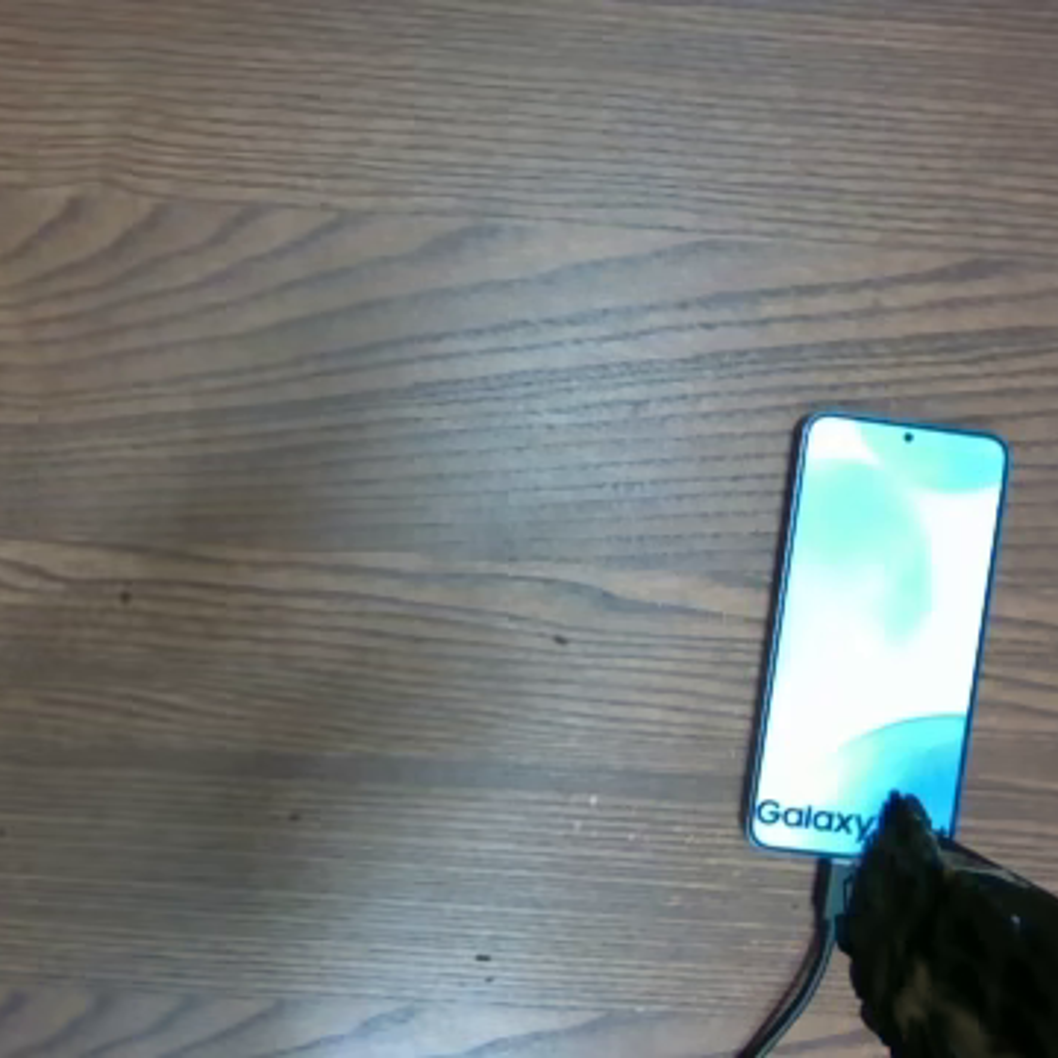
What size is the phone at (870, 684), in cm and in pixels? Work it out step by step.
Physical size ≈ 15.7 cm
Opposite edges: (845, 857), (908, 423)
Apparent size = √((908 − 845)² + (857 − 423)²) = 439 px
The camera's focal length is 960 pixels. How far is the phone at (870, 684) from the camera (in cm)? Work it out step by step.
Depth = focal length × physical size / apparent size = 960 × 15.7 / 439 = 34.3 cm
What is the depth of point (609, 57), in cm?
33.9
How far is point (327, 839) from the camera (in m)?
0.35
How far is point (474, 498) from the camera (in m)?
0.34
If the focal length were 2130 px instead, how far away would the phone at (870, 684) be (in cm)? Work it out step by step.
Depth = focal length × physical size / apparent size = 2130 × 15.7 / 439 = 76.2 cm
